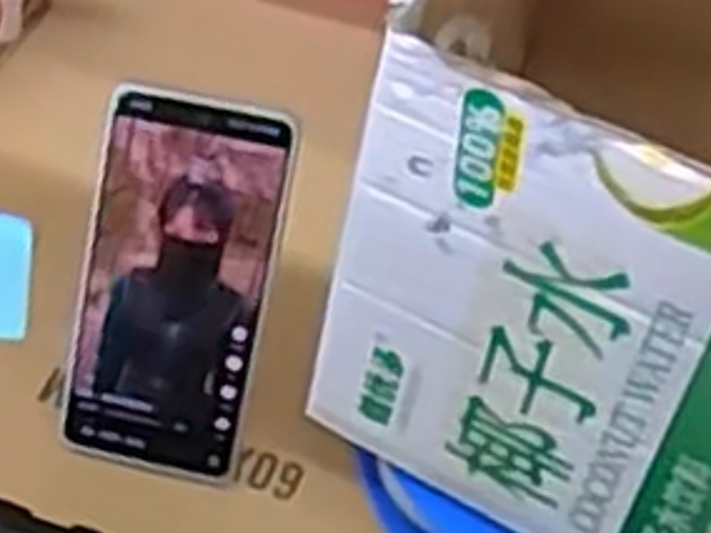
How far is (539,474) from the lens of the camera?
2.034 ft

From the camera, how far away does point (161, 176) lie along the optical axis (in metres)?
0.641

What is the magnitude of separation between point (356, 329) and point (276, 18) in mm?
309

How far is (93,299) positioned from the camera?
2.164ft

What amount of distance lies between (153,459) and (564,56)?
24.4cm

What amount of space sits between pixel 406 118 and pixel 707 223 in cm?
10.2

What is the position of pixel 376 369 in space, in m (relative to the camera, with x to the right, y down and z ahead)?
(0.007, 0.040, 0.626)

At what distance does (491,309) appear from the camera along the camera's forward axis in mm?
578

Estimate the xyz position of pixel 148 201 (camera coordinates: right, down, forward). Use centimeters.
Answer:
(-8.5, -2.7, 64.4)

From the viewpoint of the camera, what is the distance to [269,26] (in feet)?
2.873

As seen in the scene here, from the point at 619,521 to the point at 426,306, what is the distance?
10.8 centimetres

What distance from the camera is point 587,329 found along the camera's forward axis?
22.12 inches

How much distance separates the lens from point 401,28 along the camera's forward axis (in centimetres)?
52.5

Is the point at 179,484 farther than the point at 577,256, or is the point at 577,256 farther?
the point at 179,484

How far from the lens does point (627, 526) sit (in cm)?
61.5

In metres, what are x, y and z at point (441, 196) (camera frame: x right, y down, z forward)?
(0.029, -0.025, 0.554)

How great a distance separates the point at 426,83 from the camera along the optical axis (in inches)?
20.70

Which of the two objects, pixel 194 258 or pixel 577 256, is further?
pixel 194 258

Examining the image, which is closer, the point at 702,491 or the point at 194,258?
the point at 702,491

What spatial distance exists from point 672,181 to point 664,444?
119 mm

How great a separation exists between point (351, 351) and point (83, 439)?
0.133 meters
